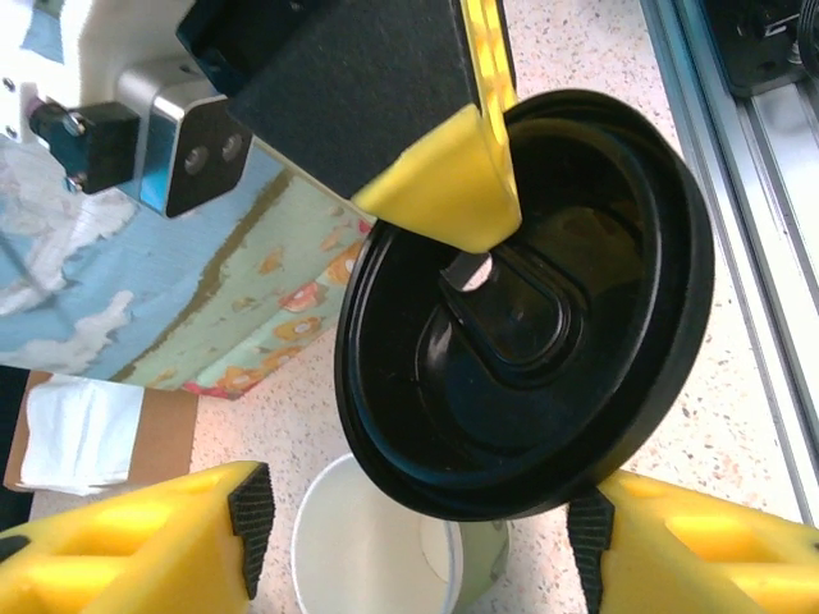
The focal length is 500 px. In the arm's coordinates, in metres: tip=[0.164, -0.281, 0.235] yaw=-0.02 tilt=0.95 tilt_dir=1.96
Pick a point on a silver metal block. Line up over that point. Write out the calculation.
Silver metal block: pixel (192, 154)
Going straight down, the gripper lands at: (425, 489)
Error right in the image ≈ -0.070 m
Error up in the image ≈ 0.096 m
Image right, in the arm's axes = (cos(yaw), sin(yaw)) = (cos(-0.02), sin(-0.02)) = (1.000, -0.020)
Image up, in the arm's axes = (-sin(yaw), cos(yaw)) = (0.020, 1.000)
Move = error right × image right + error up × image up = -0.070 × (1.000, -0.020) + 0.096 × (0.020, 1.000) = (-0.068, 0.097) m
Target = tip + move = (0.164, -0.281) + (-0.068, 0.097) = (0.096, -0.184) m
Distance to move = √((-0.068)² + 0.097²) = 0.118 m
Lined up to begin with (within 0.02 m)? 0.118 ≥ 0.02, so no
